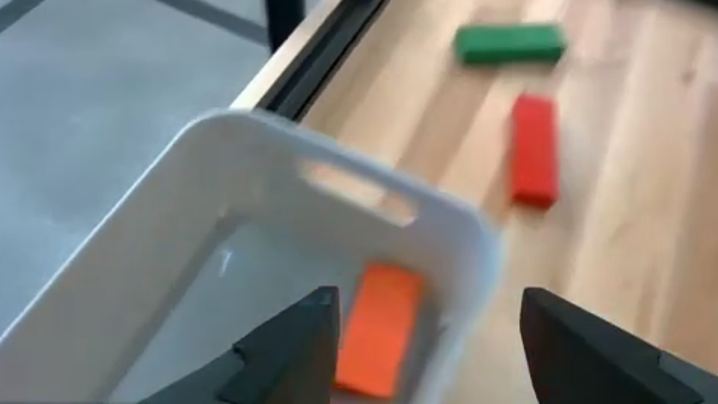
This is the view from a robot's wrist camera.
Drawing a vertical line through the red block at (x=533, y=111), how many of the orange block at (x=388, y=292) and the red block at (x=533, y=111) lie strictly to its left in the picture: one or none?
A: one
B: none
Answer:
A
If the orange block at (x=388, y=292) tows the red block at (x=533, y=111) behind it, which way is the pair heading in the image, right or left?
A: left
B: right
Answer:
A
